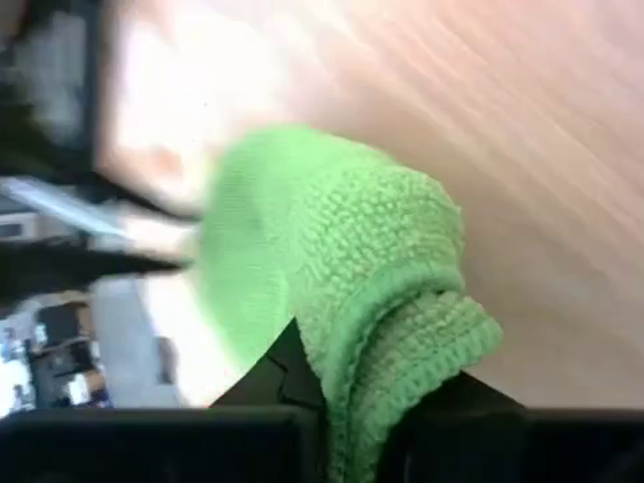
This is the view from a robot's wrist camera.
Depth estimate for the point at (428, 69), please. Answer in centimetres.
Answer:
about 14.3 centimetres
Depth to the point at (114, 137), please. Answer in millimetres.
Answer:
about 451 millimetres
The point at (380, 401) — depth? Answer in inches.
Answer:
about 2.6 inches
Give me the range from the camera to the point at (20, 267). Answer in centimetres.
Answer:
about 13.0 centimetres
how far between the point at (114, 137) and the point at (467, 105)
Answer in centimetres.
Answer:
about 42.1 centimetres
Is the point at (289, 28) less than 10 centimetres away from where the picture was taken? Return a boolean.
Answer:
false
